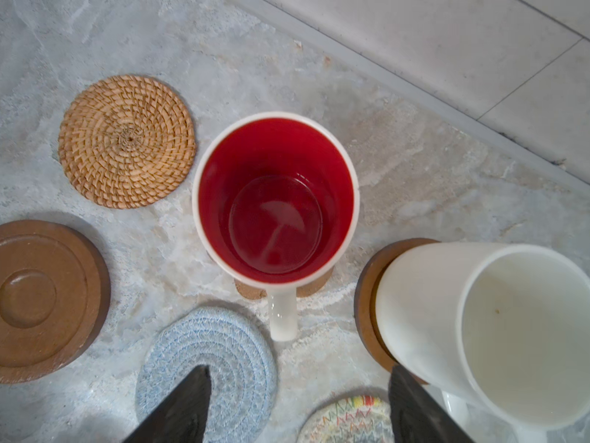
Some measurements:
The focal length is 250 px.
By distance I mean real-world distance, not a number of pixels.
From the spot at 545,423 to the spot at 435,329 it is 6 centimetres.
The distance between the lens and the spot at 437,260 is 15 centimetres.
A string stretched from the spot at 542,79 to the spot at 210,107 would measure 28 centimetres.
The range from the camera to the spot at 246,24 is 24 centimetres.
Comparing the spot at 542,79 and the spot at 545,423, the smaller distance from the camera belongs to the spot at 545,423.
